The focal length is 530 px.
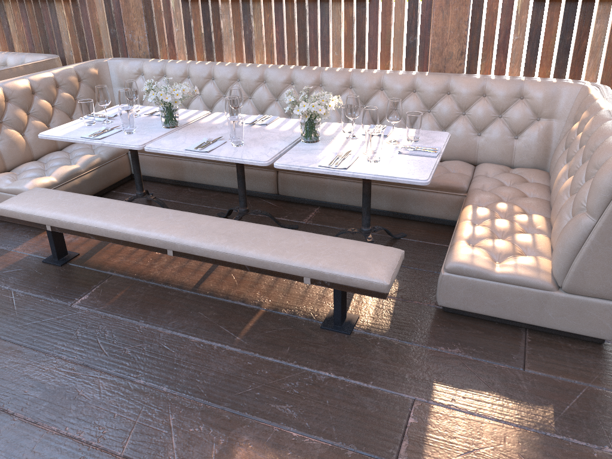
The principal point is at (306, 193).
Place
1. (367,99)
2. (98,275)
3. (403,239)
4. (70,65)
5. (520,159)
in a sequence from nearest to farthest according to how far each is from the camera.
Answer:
(98,275)
(403,239)
(520,159)
(367,99)
(70,65)

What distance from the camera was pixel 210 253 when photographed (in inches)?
98.8

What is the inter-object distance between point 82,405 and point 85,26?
388cm

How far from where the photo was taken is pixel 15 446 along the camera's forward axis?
1954 mm

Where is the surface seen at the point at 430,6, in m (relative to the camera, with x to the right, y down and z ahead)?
(0.87, -1.32, 3.72)

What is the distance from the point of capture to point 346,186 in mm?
3614

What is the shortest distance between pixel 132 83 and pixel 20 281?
1.41m

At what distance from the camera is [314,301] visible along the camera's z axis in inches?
108

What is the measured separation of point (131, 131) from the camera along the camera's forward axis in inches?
127

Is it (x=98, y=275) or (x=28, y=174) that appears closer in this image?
(x=98, y=275)

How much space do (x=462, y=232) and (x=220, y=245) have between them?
1240 millimetres

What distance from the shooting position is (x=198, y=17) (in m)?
4.45

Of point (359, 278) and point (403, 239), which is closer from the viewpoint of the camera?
point (359, 278)

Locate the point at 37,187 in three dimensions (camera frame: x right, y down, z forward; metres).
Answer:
(-1.64, -0.04, 3.23)

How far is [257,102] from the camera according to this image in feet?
13.8

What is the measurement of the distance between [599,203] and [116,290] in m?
2.39

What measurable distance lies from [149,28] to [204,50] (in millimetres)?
562

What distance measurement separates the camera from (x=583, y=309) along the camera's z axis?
7.58 feet

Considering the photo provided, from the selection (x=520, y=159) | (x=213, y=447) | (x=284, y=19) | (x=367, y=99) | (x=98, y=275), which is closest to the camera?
(x=213, y=447)

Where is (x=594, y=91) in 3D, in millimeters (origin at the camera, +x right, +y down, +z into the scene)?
(1739, -614, 3182)

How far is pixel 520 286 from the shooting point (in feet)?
7.84

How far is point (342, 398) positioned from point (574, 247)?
3.80 ft

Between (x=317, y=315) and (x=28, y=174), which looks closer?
(x=317, y=315)
